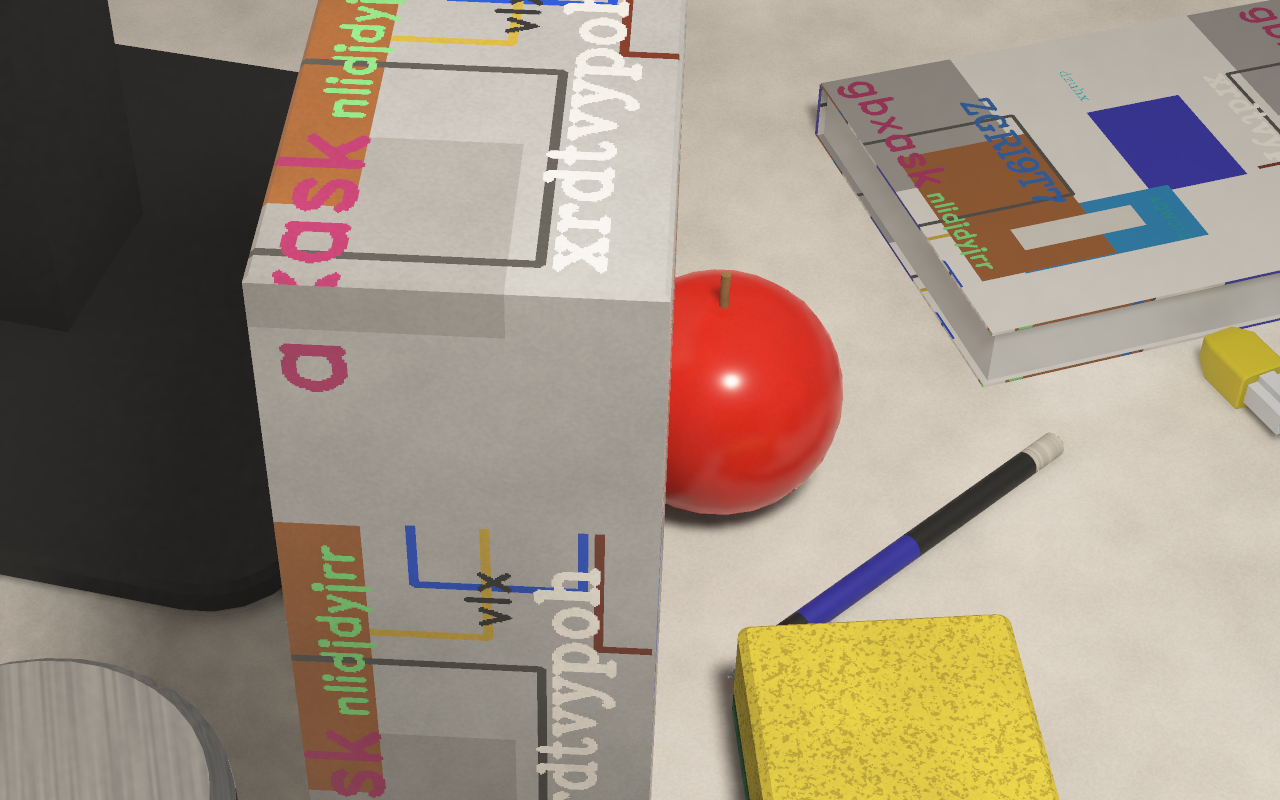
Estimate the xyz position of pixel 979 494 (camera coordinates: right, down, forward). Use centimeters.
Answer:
(9.0, 2.5, 58.5)

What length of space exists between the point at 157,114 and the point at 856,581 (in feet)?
0.920

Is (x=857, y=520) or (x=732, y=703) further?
(x=857, y=520)

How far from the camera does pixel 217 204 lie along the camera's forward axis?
2.171 feet

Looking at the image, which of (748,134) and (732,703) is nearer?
(732,703)

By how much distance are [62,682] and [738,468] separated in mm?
202

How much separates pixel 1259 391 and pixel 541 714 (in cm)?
30.9

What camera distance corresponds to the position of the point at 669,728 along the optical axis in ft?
1.753

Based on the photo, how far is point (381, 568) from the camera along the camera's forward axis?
1.148 feet

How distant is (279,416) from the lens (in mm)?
328

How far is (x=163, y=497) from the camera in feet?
1.880

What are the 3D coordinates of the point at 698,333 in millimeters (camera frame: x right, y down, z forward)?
(15, -17, 551)

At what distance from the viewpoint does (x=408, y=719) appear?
376 mm

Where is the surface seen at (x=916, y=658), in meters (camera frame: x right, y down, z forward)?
(0.064, 0.060, 0.514)

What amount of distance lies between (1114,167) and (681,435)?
0.640 ft

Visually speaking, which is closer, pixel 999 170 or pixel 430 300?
pixel 430 300

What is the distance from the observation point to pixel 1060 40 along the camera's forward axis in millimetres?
716

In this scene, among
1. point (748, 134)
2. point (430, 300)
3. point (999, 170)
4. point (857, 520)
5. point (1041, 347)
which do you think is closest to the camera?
point (430, 300)

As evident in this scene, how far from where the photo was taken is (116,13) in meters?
0.752

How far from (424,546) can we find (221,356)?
0.281m

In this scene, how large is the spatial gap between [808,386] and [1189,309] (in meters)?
0.143

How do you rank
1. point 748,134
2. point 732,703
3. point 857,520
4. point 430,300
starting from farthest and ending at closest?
point 748,134, point 857,520, point 732,703, point 430,300

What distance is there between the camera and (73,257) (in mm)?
614
